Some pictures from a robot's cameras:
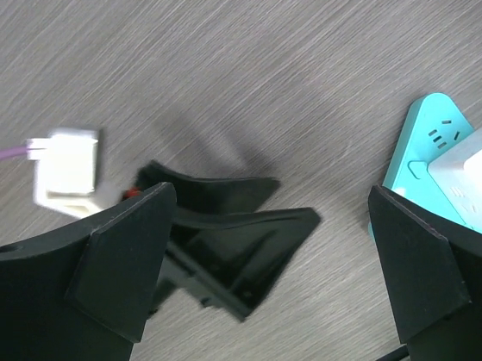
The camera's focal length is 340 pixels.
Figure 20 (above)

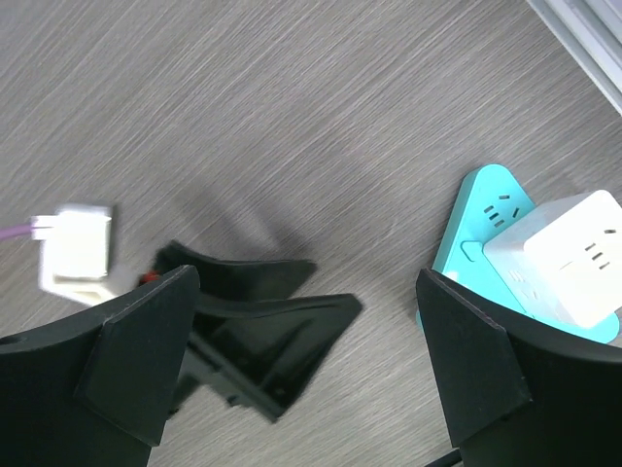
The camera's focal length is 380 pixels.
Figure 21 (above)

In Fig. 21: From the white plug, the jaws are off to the right as seen in the photo.
